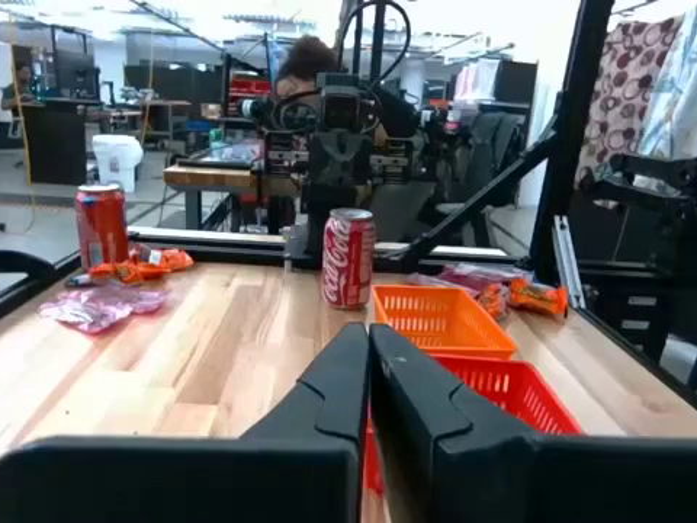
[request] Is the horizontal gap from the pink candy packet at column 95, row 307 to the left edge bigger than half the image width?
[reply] No.
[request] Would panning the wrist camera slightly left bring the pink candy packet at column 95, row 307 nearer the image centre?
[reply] Yes.
